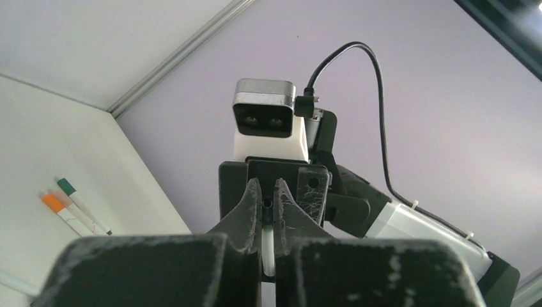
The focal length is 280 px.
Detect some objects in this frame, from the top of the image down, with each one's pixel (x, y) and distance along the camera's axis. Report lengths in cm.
1. white marker green cap: [63, 183], 44.7 cm
2. white marker orange cap: [50, 200], 40.5 cm

